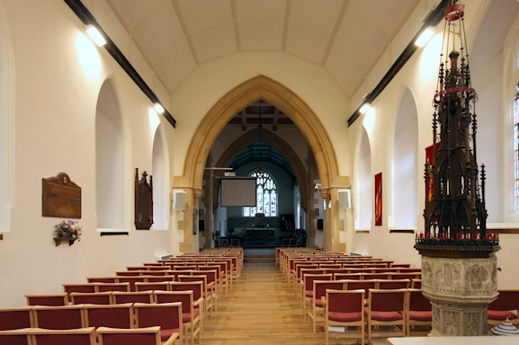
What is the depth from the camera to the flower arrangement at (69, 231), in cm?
549.2
